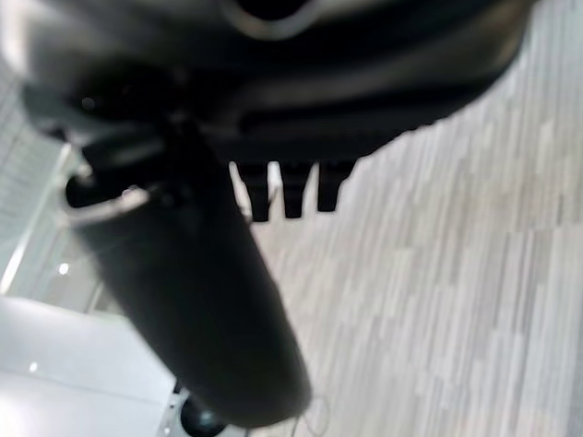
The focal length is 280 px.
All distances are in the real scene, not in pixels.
Operator: Pixel [171, 303] to pixel [255, 184], how far?
Robot: 99 millimeters.
Operator: Looking at this photo, what's the depth of pixel [255, 184]?
Robot: 158 millimeters.
Operator: What's the camera depth reading for pixel [81, 115]?
Robot: 53 millimeters.
